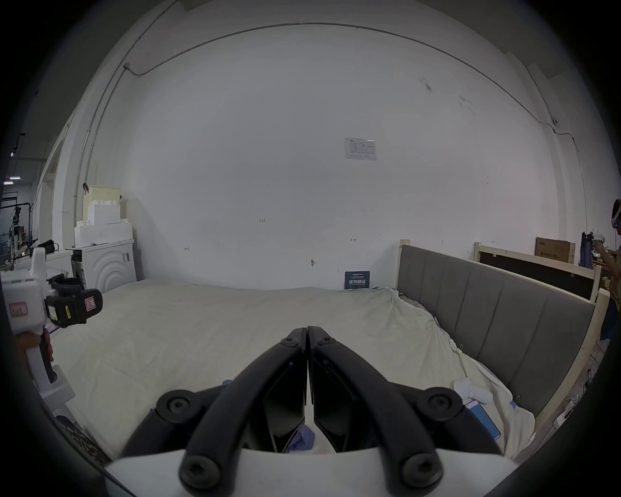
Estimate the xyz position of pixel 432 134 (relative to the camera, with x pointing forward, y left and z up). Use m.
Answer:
(1.097, -0.992, 0.932)

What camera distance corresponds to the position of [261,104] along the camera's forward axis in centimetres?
108.8

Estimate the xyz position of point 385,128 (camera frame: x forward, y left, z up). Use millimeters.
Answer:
(1108, -554, 898)

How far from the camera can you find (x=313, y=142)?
113.5cm

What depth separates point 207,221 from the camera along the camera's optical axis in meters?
1.209

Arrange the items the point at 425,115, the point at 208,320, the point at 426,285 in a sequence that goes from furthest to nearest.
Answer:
the point at 425,115
the point at 426,285
the point at 208,320

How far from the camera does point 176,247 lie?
4.052 feet

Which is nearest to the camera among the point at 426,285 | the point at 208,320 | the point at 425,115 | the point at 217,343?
the point at 217,343

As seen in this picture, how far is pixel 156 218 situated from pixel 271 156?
1135 millimetres

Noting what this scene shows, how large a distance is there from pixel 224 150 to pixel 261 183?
1.353 feet

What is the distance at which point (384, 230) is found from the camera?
47.55 inches

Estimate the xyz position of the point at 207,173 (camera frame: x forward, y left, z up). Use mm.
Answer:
(1164, 774, 561)

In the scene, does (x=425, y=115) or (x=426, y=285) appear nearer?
(x=426, y=285)

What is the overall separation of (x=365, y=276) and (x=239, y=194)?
104.9 cm

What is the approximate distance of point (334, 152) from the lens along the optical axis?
3.755 ft

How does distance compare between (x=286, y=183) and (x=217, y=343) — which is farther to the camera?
(x=286, y=183)

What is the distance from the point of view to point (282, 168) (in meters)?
1.161

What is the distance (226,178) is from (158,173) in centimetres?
75.1

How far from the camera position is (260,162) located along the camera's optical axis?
1.156 meters

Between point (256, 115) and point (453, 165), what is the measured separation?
1628mm

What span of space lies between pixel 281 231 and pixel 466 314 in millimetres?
1110

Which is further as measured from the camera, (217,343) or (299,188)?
(299,188)

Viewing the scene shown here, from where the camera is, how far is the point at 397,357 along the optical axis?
1.599 feet
